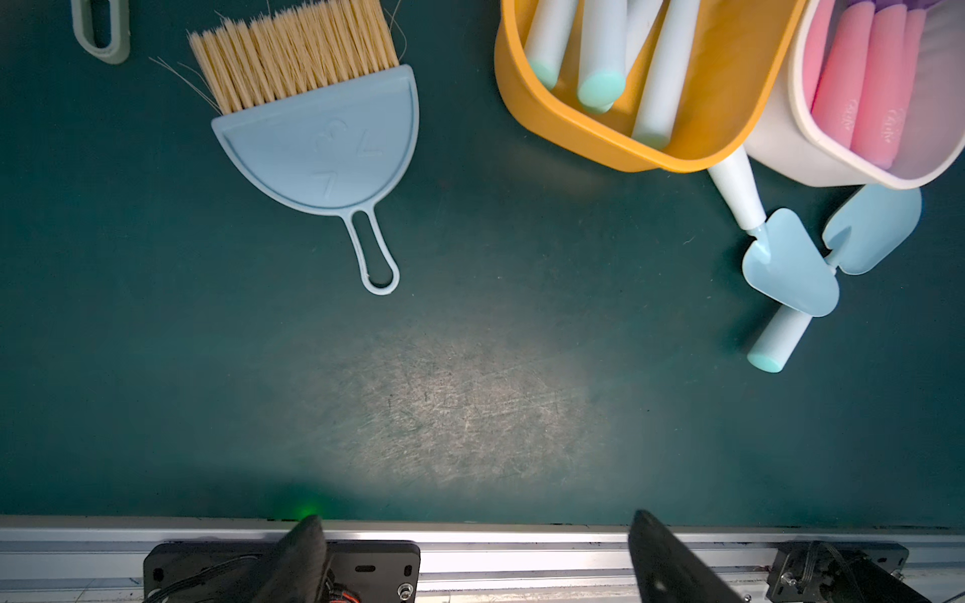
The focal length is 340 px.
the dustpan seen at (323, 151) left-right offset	Left 0.097 m
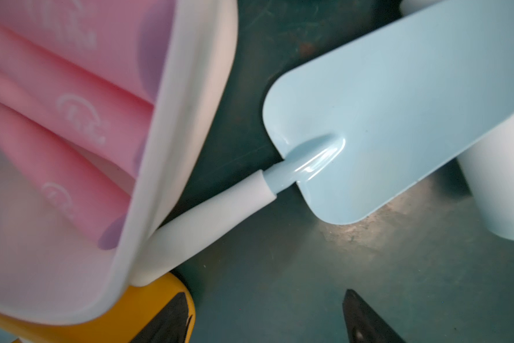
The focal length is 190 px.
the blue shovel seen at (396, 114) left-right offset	Right 0.058 m
